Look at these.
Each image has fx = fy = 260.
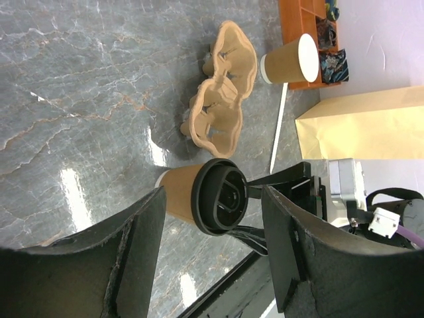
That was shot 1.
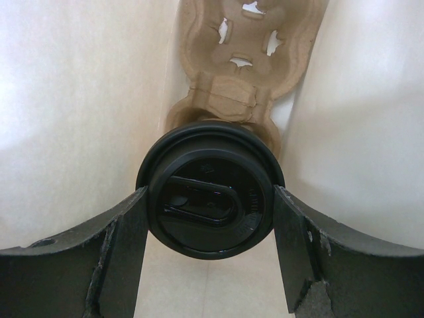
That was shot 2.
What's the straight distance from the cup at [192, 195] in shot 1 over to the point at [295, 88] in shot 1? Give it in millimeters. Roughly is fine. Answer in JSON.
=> {"answer_mm": 460}
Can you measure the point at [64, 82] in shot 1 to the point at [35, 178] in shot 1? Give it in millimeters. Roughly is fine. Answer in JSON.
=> {"answer_mm": 100}
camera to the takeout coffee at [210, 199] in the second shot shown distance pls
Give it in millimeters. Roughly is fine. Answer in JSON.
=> {"answer_mm": 142}
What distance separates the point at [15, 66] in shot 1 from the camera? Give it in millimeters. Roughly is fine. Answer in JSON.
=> {"answer_mm": 232}
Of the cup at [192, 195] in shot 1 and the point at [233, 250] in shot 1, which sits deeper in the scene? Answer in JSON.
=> {"answer": "point at [233, 250] in shot 1"}
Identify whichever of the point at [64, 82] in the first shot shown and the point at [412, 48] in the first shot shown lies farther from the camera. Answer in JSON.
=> {"answer": "point at [412, 48] in the first shot shown"}
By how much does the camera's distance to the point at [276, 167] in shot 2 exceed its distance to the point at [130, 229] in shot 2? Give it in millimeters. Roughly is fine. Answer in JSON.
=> {"answer_mm": 44}
